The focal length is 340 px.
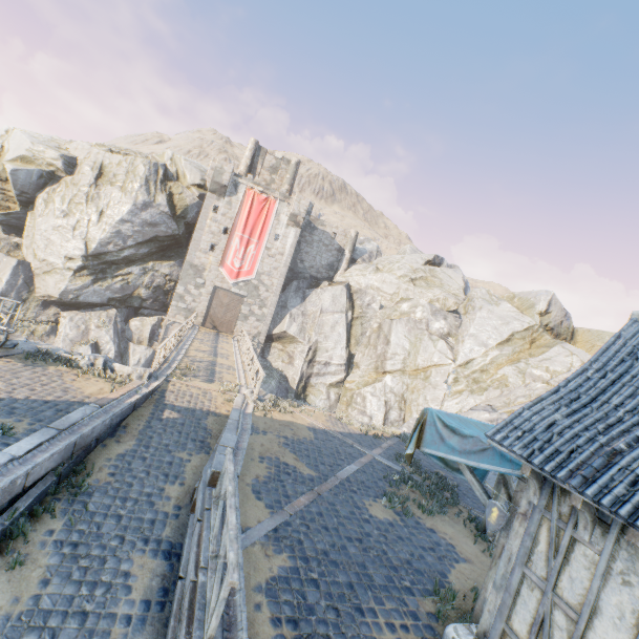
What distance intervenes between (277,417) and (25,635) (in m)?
9.14

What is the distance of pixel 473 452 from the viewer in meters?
6.97

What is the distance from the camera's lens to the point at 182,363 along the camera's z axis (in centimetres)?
1659

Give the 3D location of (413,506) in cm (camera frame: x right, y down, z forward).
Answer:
(281, 554, 995)

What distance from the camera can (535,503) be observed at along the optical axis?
5.06 meters

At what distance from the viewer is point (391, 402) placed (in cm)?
2693

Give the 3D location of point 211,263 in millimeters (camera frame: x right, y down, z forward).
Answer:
(-9905, -5095, 30841)

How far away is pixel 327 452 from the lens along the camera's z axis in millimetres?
11842

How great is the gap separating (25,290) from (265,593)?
3234 cm

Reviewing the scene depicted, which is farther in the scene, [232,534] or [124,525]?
[124,525]

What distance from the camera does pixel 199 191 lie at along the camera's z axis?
32952 millimetres

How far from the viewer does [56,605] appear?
18.3ft

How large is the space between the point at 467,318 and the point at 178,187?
29147mm

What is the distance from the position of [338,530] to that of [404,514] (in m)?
2.62

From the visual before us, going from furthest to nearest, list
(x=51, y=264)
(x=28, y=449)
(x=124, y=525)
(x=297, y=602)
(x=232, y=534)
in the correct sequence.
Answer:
(x=51, y=264), (x=124, y=525), (x=28, y=449), (x=297, y=602), (x=232, y=534)

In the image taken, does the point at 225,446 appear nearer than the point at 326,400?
Yes

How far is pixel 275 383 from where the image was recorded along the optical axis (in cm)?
3073

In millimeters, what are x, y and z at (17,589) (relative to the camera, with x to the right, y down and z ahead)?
(-5043, 4503, 5607)

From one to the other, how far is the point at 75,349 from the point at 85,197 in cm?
1292

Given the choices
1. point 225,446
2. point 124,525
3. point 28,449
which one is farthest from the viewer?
point 225,446

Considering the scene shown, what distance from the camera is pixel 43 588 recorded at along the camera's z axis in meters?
5.75

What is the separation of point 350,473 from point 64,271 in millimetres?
28600

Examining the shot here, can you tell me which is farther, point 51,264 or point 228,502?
point 51,264
